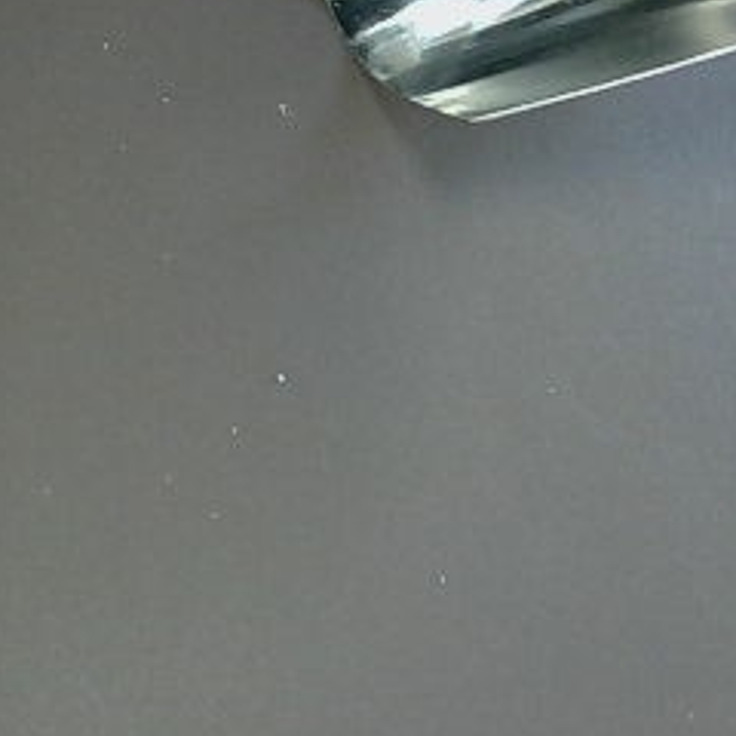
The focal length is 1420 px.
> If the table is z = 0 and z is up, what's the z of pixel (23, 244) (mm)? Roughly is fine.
about 0 mm
